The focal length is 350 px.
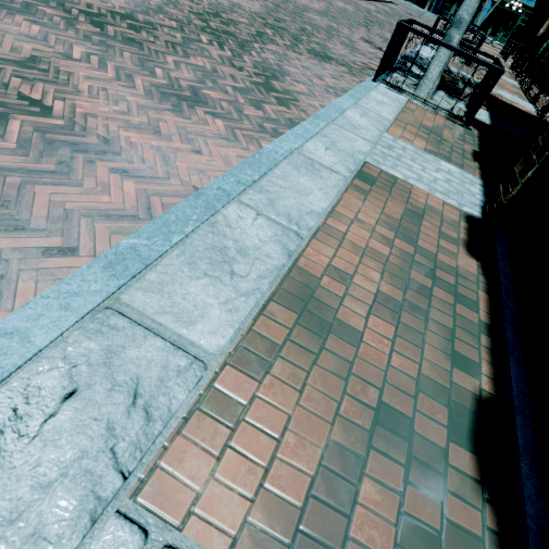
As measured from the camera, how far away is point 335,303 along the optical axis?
88.0 inches

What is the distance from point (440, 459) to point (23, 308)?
2.10 metres

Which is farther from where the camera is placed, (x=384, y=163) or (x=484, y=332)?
(x=384, y=163)

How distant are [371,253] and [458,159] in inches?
134

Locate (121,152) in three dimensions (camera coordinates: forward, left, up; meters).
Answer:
(2.94, 1.25, 1.01)

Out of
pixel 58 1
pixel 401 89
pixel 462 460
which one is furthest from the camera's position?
pixel 401 89

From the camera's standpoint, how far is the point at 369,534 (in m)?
1.39

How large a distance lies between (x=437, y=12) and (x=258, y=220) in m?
51.0

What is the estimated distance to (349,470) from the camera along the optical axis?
61.0 inches

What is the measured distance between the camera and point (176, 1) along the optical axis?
703 cm

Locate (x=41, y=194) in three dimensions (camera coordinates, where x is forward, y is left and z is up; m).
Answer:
(2.37, 1.51, 0.53)

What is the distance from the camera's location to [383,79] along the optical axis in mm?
7031

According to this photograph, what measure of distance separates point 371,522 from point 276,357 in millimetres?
821

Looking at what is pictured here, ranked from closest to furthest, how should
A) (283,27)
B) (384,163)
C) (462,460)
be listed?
(462,460) < (384,163) < (283,27)

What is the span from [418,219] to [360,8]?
2003 cm

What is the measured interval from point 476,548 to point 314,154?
10.8 feet

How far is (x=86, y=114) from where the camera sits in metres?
3.19

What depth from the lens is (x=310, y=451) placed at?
61.2 inches

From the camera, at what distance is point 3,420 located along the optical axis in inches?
52.6

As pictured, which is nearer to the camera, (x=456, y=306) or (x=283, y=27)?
(x=456, y=306)

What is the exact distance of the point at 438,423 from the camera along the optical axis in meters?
1.84

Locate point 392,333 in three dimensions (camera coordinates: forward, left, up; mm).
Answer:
(2193, -765, -374)
